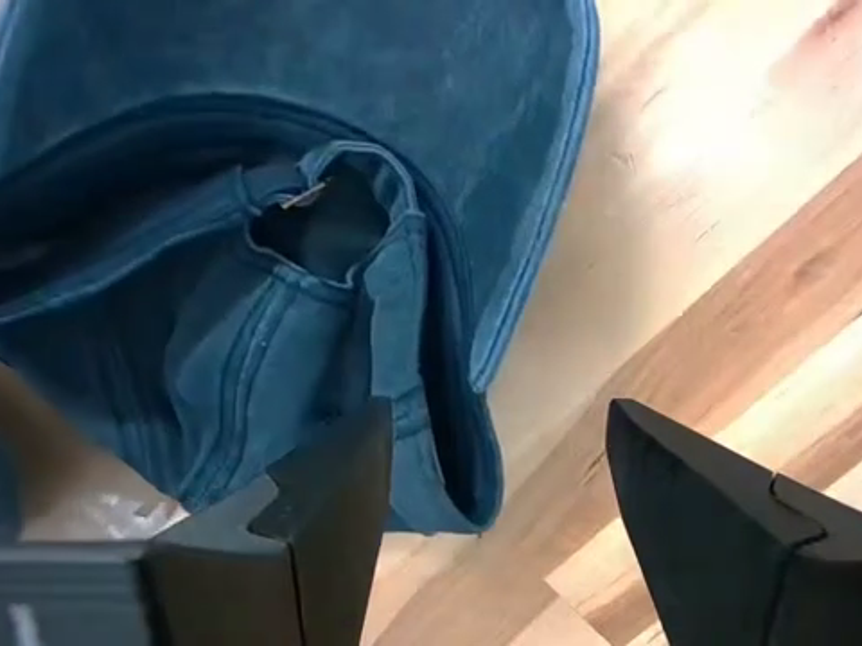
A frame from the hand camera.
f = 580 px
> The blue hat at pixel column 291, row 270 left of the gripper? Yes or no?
Yes
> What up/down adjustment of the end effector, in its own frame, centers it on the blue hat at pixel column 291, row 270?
Up by 1 cm
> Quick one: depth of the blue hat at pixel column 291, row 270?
19 cm
